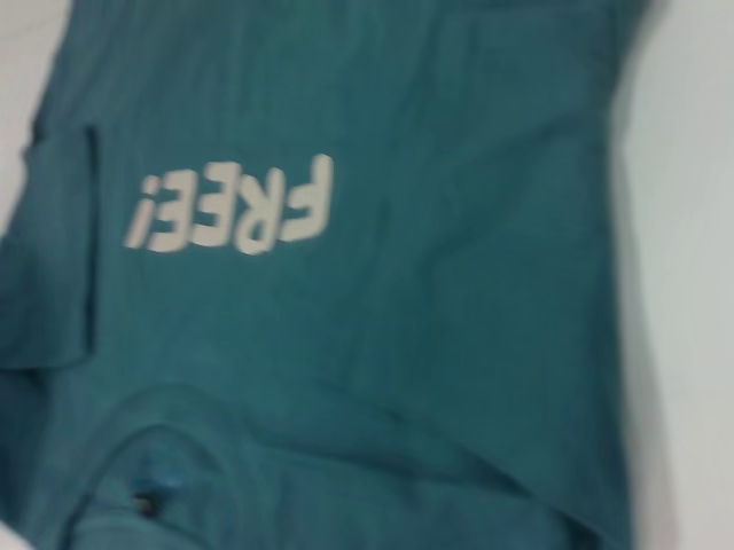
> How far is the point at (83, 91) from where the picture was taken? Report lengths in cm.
57.1 cm.
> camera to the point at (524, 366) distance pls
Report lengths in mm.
284 mm.
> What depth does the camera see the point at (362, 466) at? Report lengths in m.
0.319 m.
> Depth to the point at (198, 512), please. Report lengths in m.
0.375 m.
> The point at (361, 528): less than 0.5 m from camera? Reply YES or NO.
YES.
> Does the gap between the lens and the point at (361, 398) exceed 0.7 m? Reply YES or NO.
NO.
